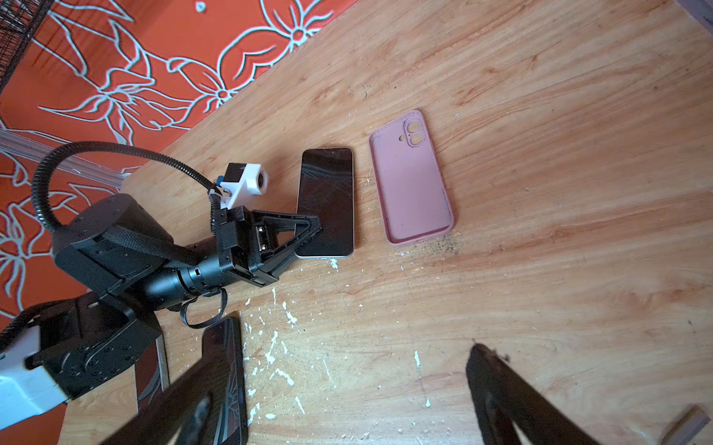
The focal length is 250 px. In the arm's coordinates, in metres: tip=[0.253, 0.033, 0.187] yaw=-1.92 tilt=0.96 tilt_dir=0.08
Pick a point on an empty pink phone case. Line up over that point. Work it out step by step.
Empty pink phone case: at (410, 181)
Going straight down, the gripper lands at: (440, 334)
Gap right in the picture ≈ -0.011 m
Gap up in the picture ≈ 0.151 m
Picture right, in the arm's axes = (cos(yaw), sin(yaw)) = (cos(-1.92), sin(-1.92)) = (-0.342, -0.940)
Picture up, in the arm's axes = (-sin(yaw), cos(yaw)) = (0.940, -0.342)
Move = gap right × picture right + gap up × picture up = -0.011 × (-0.342, -0.940) + 0.151 × (0.940, -0.342) = (0.146, -0.041) m
Goal = tip + move = (0.253, 0.033) + (0.146, -0.041) = (0.399, -0.008) m
Length of the move = √(0.146² + (-0.041)²) = 0.152 m
Lined up already (within 0.02 m)? 0.152 ≥ 0.02, so no
